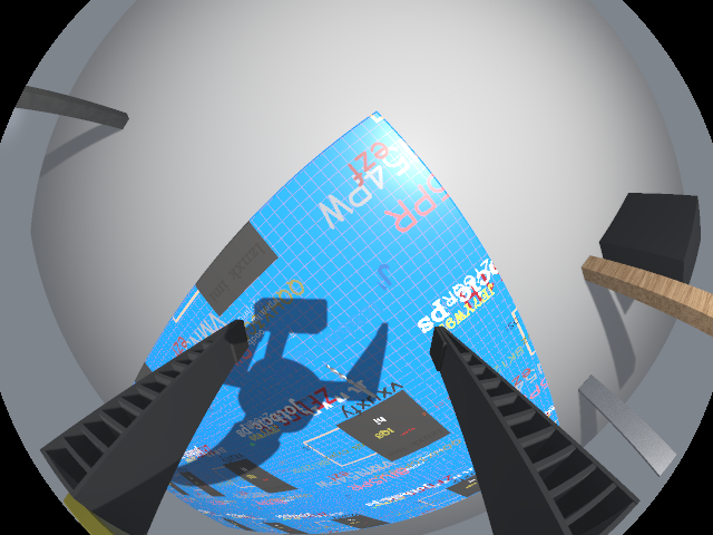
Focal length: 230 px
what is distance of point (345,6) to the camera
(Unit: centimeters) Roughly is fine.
Looks like 77 centimeters.
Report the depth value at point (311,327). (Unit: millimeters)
Around 187 millimeters.
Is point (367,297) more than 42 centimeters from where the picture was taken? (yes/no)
no
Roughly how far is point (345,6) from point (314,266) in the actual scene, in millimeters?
About 1672 millimeters, straight-line.
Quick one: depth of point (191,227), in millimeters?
1076 millimeters.
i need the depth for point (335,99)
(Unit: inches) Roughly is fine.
The camera is 37 inches from point (335,99).
